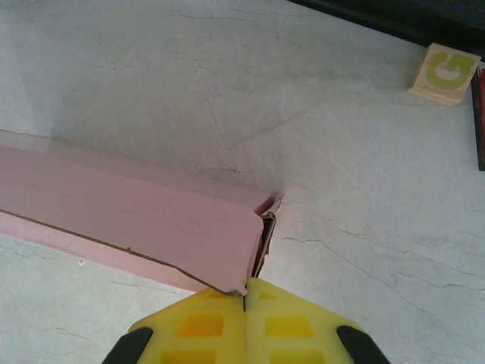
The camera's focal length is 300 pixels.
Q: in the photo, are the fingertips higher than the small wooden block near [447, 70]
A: No
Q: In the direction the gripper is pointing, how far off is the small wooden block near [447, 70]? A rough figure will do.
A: 129 mm
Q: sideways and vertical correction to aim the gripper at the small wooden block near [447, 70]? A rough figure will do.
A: Right: 128 mm / up: 54 mm
